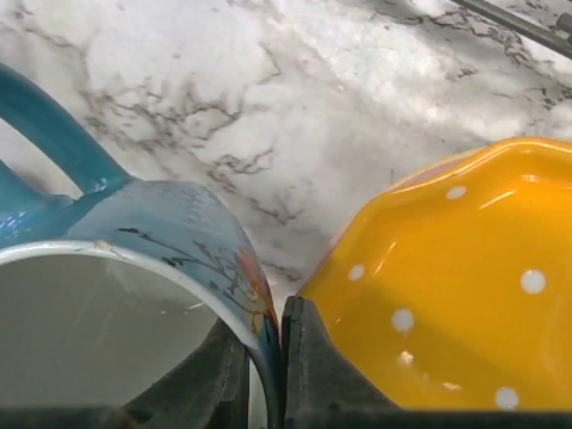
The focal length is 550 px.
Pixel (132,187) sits 14.5 centimetres from the camera.
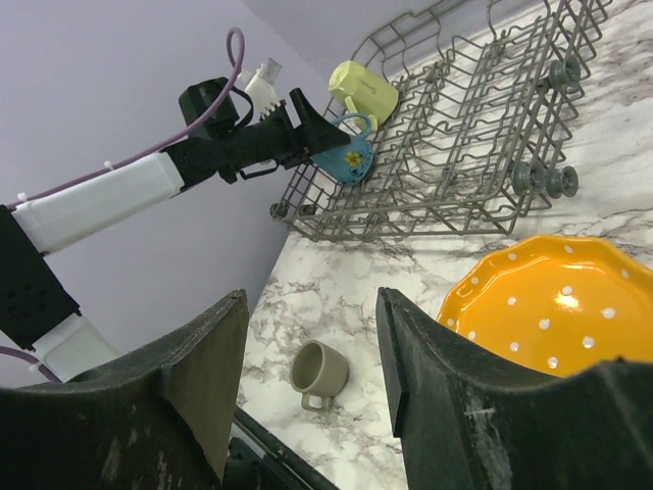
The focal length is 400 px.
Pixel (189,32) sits 76.7 centimetres from the camera.
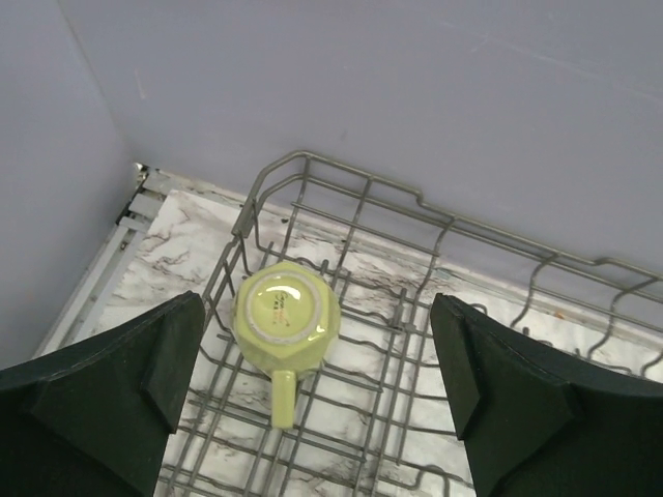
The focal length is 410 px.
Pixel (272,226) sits 41.5 centimetres from the camera.
